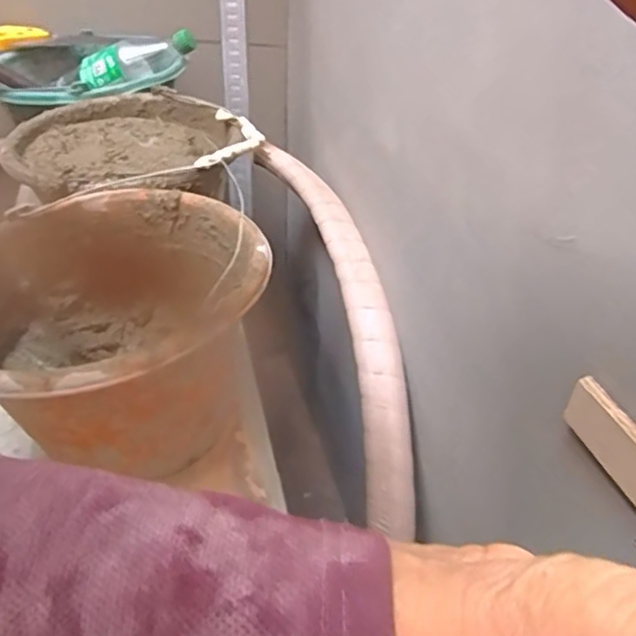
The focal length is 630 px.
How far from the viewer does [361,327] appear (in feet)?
2.447

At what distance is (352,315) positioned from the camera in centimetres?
75.6

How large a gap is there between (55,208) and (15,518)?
0.416 m

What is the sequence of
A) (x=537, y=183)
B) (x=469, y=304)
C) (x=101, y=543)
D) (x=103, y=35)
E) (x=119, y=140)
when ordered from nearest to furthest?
(x=101, y=543) → (x=537, y=183) → (x=469, y=304) → (x=119, y=140) → (x=103, y=35)

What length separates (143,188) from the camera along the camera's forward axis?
58.8 cm

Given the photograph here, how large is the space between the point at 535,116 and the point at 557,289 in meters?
0.120

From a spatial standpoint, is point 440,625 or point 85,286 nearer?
point 440,625

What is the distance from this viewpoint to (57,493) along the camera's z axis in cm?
21.9

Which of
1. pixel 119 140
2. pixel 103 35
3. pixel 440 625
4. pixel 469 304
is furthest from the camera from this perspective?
pixel 103 35

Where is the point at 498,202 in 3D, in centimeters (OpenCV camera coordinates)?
(14.1, -9.1, 48.7)

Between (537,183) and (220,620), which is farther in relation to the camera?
(537,183)

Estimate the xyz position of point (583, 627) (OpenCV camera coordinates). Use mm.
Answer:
(62, 71, 153)

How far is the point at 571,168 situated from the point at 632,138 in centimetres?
5.7

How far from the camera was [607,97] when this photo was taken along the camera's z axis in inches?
13.94

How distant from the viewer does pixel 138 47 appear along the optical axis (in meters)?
0.849

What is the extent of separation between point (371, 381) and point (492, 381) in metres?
0.210

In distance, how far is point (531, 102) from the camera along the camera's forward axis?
425mm

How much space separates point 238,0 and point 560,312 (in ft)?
2.119

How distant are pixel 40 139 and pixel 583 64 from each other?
0.574 metres

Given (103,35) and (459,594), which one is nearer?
(459,594)

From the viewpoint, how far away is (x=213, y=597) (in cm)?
18.9

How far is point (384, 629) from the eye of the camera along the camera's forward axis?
6.99 inches

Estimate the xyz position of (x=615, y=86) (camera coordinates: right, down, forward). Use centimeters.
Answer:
(16.8, -13.1, 34.6)
